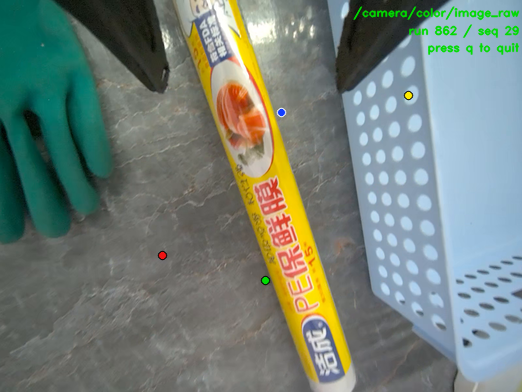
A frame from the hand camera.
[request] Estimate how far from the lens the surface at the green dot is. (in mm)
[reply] 181 mm
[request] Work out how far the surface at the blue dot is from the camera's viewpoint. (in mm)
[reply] 179 mm
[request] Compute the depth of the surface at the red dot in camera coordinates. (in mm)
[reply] 162 mm
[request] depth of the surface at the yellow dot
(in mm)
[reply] 128 mm
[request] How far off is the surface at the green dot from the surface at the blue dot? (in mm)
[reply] 129 mm
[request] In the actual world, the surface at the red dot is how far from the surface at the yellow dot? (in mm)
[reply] 188 mm
